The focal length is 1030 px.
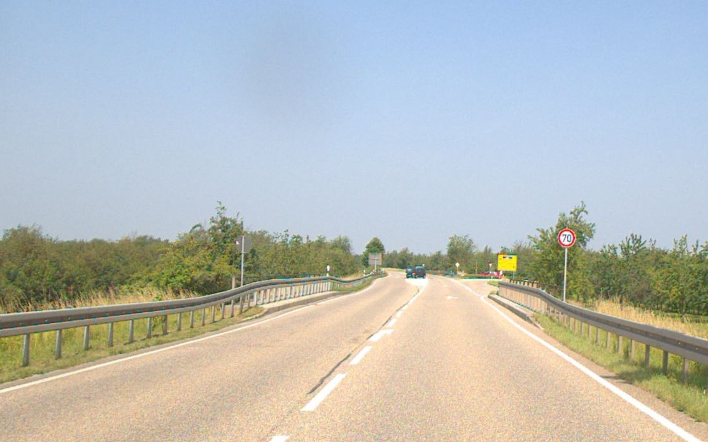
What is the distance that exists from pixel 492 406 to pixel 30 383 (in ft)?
20.0

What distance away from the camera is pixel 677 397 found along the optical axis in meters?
12.2

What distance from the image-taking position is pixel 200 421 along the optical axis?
34.2 feet

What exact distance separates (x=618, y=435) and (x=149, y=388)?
622 cm

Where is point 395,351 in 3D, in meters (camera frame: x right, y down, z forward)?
(0.81, 2.44, 20.12)

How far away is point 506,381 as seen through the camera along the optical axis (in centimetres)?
1443

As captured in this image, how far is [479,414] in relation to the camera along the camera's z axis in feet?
36.1

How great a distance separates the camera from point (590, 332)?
23.0 m

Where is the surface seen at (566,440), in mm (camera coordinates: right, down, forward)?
(1962, 1929, 9283)

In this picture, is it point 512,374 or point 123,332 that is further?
point 123,332

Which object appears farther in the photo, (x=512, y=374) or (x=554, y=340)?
(x=554, y=340)

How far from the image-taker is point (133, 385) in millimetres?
13596

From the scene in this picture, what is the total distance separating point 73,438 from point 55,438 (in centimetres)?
15

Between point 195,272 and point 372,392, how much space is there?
5371cm

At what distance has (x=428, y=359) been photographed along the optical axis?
18464 millimetres

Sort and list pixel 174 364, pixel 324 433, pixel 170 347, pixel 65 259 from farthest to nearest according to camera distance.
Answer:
pixel 65 259 > pixel 170 347 > pixel 174 364 > pixel 324 433

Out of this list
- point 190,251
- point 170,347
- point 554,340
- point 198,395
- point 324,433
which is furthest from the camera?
point 190,251

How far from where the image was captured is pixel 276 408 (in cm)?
1147

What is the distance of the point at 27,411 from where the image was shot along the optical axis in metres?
11.1

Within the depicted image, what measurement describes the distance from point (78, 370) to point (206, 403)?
4.34 m

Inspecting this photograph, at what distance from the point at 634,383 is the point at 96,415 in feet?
24.4

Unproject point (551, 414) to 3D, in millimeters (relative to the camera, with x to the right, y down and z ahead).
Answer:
(2130, 1997, 10928)
